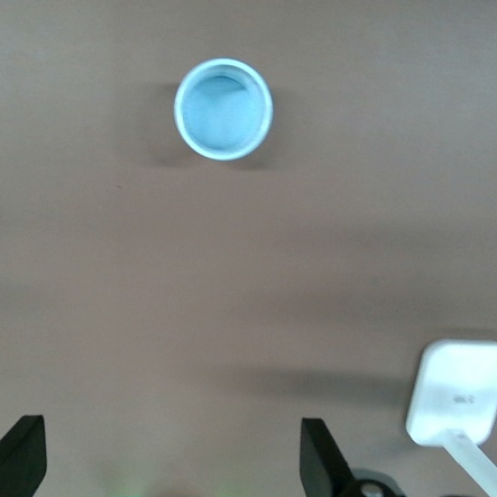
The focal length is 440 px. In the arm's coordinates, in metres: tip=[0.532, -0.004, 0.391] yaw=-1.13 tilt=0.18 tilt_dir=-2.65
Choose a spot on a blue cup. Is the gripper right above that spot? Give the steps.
Blue cup: at (223, 109)
Where the gripper would land: (191, 227)
Offset right in the picture ≈ 0.040 m
Offset up in the picture ≈ 0.137 m
Picture right, in the arm's axes = (cos(yaw), sin(yaw)) = (cos(-1.13), sin(-1.13)) = (0.427, -0.904)
Picture up, in the arm's axes = (-sin(yaw), cos(yaw)) = (0.904, 0.427)
Move = offset right * picture right + offset up * picture up = 0.040 * (0.427, -0.904) + 0.137 * (0.904, 0.427) = (0.141, 0.022) m
New position = tip + move = (0.532, -0.004) + (0.141, 0.022) = (0.673, 0.018) m
Distance to move = sqrt(0.141^2 + 0.022^2) = 0.143 m
Lined up (within 0.02 m)? 0.143 >= 0.02, so no
